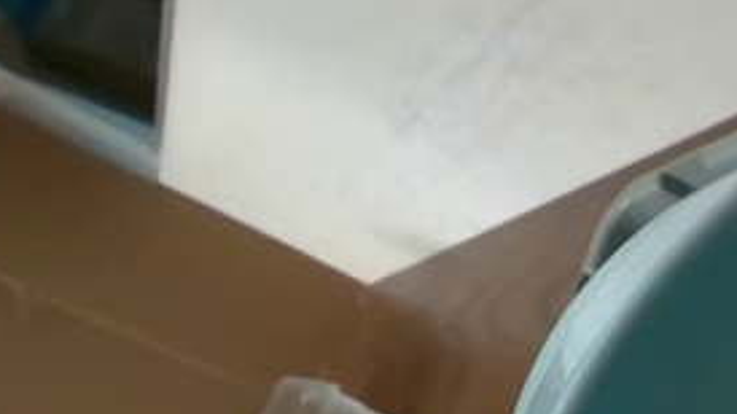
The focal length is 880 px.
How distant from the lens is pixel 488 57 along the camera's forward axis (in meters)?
0.574

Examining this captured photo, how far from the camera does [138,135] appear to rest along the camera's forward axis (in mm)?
1339

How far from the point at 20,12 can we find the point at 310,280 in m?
0.549

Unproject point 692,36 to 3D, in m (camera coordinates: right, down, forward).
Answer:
(0.173, -0.091, 0.450)

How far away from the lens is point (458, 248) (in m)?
0.962

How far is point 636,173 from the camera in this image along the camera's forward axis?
0.600 meters

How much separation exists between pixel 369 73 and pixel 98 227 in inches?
29.30

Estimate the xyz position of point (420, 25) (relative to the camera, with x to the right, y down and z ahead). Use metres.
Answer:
(0.036, -0.118, 0.574)

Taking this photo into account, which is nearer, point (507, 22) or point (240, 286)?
point (507, 22)

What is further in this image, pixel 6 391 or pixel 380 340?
pixel 6 391

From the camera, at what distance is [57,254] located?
4.216 feet

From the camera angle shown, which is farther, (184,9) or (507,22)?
(184,9)

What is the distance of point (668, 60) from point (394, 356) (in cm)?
60.7

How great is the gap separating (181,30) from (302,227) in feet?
1.599

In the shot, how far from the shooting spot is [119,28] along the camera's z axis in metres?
1.108

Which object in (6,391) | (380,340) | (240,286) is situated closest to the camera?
(380,340)

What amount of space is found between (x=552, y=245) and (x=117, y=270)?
2.606 feet

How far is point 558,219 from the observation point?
27.76 inches

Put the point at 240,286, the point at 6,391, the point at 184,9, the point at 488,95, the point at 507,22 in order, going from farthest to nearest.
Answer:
the point at 240,286 > the point at 6,391 > the point at 184,9 > the point at 488,95 > the point at 507,22

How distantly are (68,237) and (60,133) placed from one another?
153 mm

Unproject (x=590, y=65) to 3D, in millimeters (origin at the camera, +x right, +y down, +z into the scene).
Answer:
(136, -86, 521)

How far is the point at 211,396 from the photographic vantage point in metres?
1.298

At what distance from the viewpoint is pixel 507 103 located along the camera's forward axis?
0.621 meters
